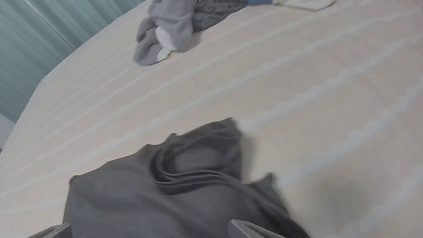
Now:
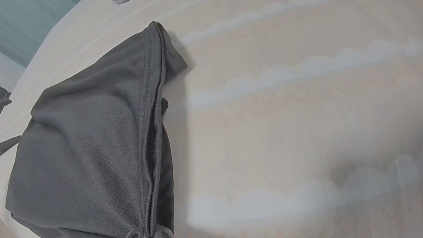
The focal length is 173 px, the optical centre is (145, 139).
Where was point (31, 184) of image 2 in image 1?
out of view
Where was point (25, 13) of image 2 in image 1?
[12, 64]
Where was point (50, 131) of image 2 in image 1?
[132, 214]
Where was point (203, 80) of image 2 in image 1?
[292, 157]
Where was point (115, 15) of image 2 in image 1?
[145, 78]
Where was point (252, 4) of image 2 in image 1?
[300, 87]
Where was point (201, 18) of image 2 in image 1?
[263, 98]
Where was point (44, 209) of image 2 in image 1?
out of view
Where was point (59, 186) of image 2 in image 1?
out of view
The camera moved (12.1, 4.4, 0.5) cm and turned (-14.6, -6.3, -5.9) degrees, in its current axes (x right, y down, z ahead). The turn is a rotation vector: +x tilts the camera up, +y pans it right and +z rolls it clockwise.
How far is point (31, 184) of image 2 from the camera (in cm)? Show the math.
Match in image 1: out of view, so can't triangulate
Depth ≈ 18.4 cm
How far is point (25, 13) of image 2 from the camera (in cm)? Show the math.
Match in image 1: (12, 64)
Lens distortion: too large to triangulate
Depth ≈ 138.9 cm
